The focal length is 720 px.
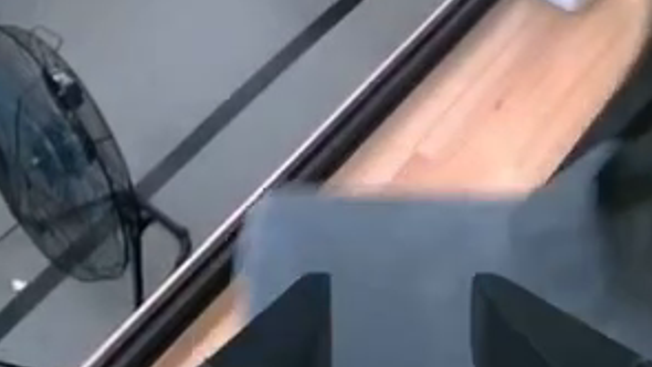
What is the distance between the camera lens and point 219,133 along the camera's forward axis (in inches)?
75.21

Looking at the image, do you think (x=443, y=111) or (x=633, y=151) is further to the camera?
(x=443, y=111)

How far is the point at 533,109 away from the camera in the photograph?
19.90 inches

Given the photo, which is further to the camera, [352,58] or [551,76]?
[352,58]

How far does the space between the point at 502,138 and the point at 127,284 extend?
127.9 centimetres

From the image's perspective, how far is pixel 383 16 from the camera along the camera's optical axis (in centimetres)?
207.5

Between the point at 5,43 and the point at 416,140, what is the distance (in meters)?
1.056

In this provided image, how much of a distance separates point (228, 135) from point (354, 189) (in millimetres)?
1429

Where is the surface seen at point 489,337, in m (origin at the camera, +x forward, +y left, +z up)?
(0.093, -0.021, -0.020)

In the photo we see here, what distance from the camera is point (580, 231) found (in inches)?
8.66

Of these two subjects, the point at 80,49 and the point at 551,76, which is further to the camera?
the point at 80,49

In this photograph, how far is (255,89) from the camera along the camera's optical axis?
1995mm

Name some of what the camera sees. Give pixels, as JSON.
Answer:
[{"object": "hat", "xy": [445, 301]}]

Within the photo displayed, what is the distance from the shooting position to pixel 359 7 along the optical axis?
2129 mm

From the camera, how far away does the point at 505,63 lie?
0.543 metres

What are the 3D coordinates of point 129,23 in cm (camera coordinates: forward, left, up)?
(237.7, 64.8, 52.9)

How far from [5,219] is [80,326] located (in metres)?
0.458

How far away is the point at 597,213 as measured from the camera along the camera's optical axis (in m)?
0.225
